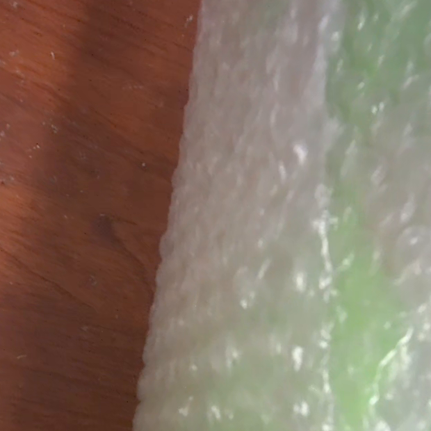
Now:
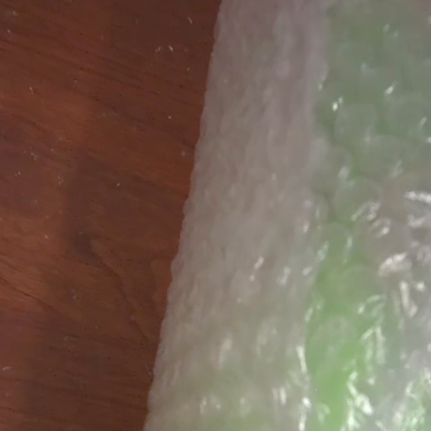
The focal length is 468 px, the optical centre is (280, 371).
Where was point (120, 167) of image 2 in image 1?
[146, 145]
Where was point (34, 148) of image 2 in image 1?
[54, 120]
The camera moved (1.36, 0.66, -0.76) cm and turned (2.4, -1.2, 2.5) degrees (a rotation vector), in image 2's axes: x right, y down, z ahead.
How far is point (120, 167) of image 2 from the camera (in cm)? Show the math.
In image 1: (146, 145)
Lens distortion: small, but non-square pixels can throw off triangulation
Depth ≈ 17.7 cm
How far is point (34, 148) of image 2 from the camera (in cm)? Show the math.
In image 1: (54, 120)
Lens distortion: small, but non-square pixels can throw off triangulation
Depth ≈ 17.1 cm
